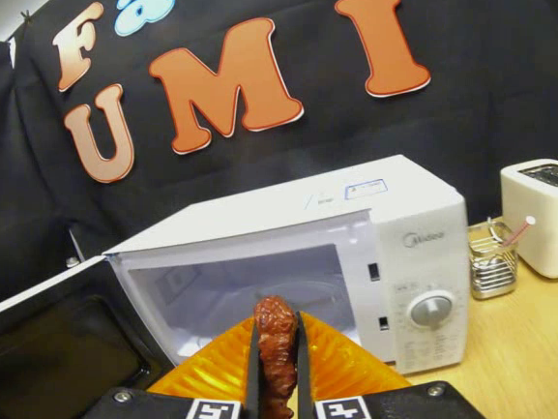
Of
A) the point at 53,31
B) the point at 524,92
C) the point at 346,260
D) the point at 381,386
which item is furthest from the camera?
the point at 53,31

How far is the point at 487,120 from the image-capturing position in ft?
1.92

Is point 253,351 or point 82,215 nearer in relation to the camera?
point 253,351

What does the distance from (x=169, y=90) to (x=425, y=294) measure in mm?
752

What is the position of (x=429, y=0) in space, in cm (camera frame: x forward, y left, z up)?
(51.4, -37.4, 55.8)

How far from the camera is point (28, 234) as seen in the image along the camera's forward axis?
0.91 meters

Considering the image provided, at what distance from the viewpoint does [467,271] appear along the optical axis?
9.31 inches

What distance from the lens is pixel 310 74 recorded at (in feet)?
2.09

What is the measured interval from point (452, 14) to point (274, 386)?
33.22 inches

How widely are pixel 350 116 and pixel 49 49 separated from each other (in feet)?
3.53

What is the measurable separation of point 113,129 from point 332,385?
90.6 centimetres

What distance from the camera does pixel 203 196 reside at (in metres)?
0.78

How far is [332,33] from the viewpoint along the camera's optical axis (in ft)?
1.95

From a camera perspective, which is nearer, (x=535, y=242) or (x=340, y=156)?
(x=535, y=242)

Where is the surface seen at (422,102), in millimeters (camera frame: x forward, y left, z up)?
(609, -329, 268)

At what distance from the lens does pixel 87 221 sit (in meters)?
0.90

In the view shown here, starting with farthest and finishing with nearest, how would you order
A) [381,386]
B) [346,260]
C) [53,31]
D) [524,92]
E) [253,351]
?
[53,31], [524,92], [346,260], [253,351], [381,386]

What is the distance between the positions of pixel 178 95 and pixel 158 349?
0.65 metres

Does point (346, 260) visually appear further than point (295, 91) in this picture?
No

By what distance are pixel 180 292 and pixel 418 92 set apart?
26.70 inches

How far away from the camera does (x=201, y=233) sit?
0.34 meters

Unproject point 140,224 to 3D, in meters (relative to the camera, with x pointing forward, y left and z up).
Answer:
(0.851, 0.408, -0.056)

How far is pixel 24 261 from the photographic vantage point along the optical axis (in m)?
0.94
